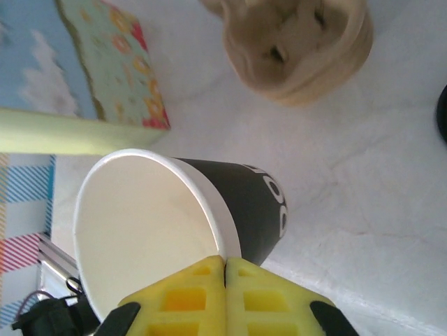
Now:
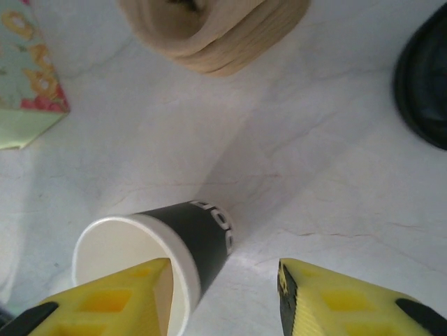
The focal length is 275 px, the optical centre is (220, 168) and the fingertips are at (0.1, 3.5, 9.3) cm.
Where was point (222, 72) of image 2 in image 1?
[298, 105]
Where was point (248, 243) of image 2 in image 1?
[310, 238]
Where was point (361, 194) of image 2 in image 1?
[409, 202]
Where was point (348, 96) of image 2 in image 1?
[399, 122]
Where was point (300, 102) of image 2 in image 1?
[359, 126]
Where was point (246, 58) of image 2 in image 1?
[317, 95]
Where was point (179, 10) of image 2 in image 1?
[270, 62]
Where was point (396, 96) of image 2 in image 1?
[439, 125]
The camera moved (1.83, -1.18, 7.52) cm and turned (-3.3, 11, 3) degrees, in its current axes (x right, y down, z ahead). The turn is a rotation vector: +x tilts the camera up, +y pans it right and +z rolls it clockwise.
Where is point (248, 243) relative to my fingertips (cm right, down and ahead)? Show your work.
In image 1: (310, 238)
Lens distortion: small
With the camera's turn undone = (310, 238) rotated by (3.3, -11, -3) degrees = (257, 216)
Parallax in y = 216 - 243 = -27 px
Pixels from centre = 216 - 168 = 48 px
Depth = (focal length * move down - pixels from centre * move ahead) / parallax = (275 * (-1.18) - 48 * 7.52) / (-27) = (-324.5 - 360.96) / (-27) = -685.46 / (-27) = 25.4 cm
Right of the camera = (x - centre x) * depth / focal length = (248 - 220) * 25.4 / 275 = 2.6 cm
Down from the camera = (y - centre y) * depth / focal length = (243 - 168) * 25.4 / 275 = 6.9 cm
Offset = (right, down, depth) - fingertips = (2.6, 6.9, 25.4) - (0.1, 3.5, 9.3) = (2.5, 3.4, 16.1) cm
If I closed now, would that point be between the fingertips? no
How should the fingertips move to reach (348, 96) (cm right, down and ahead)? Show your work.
In image 1: (399, 122)
Lens distortion: small, but the parallax is too slight for a reliable depth
Depth by eye ≈ 20.2 cm
Right of the camera = (x - centre x) * depth / focal length = (348 - 220) * 20.2 / 275 = 9.4 cm
Down from the camera = (y - centre y) * depth / focal length = (96 - 168) * 20.2 / 275 = -5.3 cm
Offset = (right, down, depth) - fingertips = (9.4, -5.3, 20.2) - (0.1, 3.5, 9.3) = (9.3, -8.8, 10.9) cm
If I closed now, would that point be between the fingertips? no
